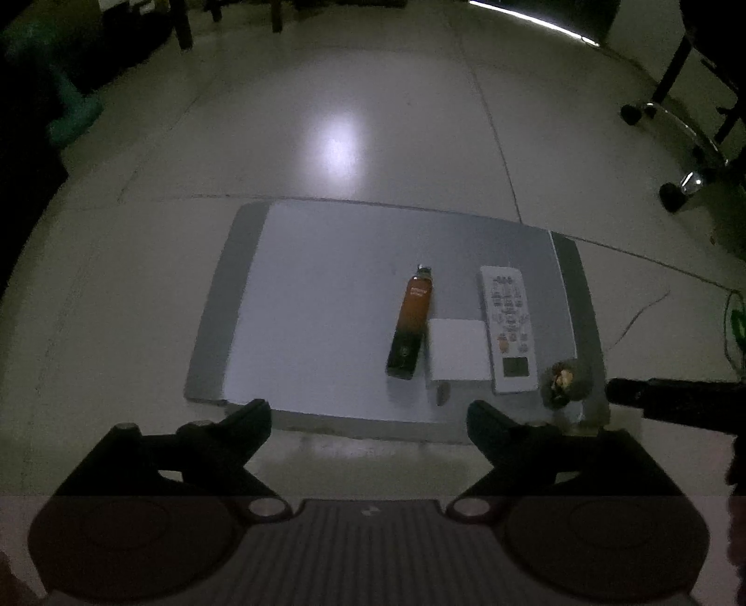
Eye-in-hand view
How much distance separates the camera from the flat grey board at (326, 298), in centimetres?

35 centimetres

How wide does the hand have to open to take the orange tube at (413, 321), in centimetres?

3 centimetres

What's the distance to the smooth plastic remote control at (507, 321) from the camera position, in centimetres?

33 centimetres

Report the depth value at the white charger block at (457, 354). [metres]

0.31 metres

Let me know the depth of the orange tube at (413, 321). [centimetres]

32 centimetres

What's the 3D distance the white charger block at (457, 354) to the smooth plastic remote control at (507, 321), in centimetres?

7 centimetres

